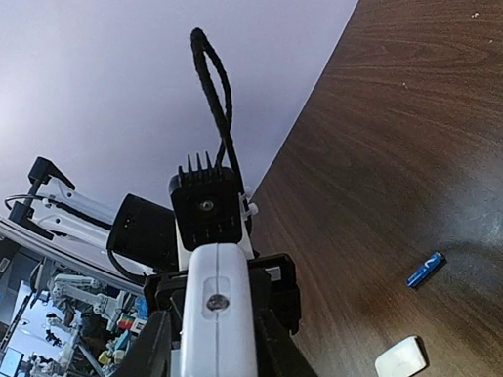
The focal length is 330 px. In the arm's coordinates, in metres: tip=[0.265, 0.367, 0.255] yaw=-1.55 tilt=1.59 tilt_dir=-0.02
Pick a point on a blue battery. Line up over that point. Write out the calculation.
Blue battery: pixel (437, 258)
Where the gripper would land: (500, 373)
Gap right in the picture ≈ 0.017 m, ignoring height (the point only appears left of the landing spot because of the viewpoint)
Gap up in the picture ≈ 0.123 m
Picture right, in the arm's axes = (cos(yaw), sin(yaw)) = (cos(-1.55), sin(-1.55)) = (0.021, -1.000)
Picture up, in the arm's axes = (-sin(yaw), cos(yaw)) = (1.000, 0.021)
Move = gap right · picture right + gap up · picture up = 0.017 · (0.021, -1.000) + 0.123 · (1.000, 0.021) = (0.123, -0.014) m
Target = tip + move = (0.265, 0.367) + (0.123, -0.014) = (0.388, 0.353) m
Distance to move = √(0.123² + (-0.014)²) = 0.124 m
Lined up before the move (within 0.02 m)? 0.124 ≥ 0.02, so no
